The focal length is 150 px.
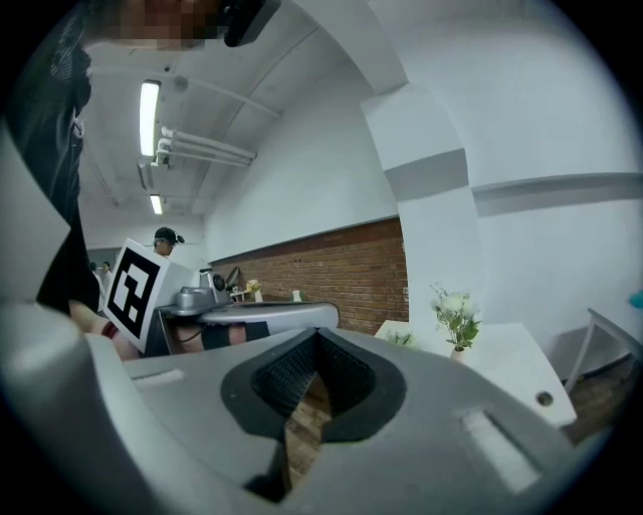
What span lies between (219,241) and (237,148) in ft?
6.87

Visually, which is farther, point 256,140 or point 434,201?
point 256,140

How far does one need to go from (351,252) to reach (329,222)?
1.004ft

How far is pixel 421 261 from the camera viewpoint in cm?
73.7

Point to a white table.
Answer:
(517, 375)

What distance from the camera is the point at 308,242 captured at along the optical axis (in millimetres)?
1517

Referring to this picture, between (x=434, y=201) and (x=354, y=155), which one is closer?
(x=434, y=201)

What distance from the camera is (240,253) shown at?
240.0cm

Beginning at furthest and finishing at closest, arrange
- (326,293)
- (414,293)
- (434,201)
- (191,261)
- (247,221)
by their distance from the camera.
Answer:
(191,261) > (247,221) > (326,293) > (414,293) > (434,201)

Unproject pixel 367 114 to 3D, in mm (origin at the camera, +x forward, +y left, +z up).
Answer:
(694, -286, 821)

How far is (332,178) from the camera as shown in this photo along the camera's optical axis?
3.688 feet

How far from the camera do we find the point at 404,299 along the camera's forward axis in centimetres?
97.2

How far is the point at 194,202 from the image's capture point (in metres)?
3.31

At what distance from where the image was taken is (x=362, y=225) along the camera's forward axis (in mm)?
1147

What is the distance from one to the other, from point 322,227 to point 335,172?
453 millimetres

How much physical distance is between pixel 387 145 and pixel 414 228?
18.50 inches

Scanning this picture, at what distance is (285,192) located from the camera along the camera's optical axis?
1483mm

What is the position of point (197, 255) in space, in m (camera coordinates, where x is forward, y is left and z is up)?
(4.067, 3.886, -0.129)
